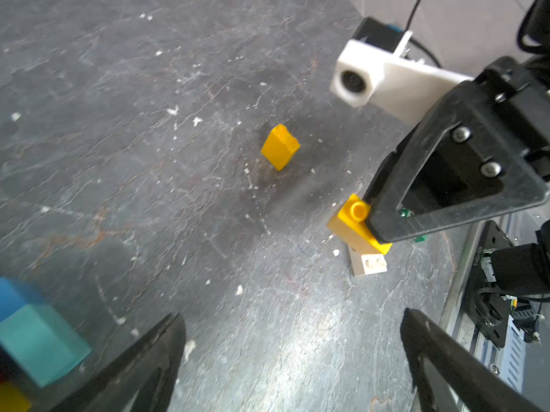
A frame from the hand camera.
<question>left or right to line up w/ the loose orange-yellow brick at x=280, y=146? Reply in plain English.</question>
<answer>Should be left.</answer>
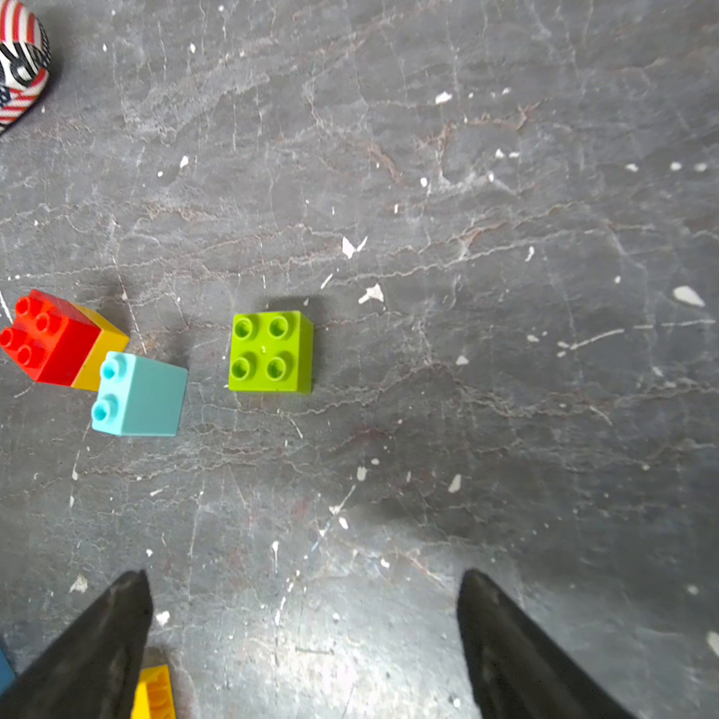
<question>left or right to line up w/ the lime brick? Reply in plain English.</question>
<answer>Should be left.</answer>
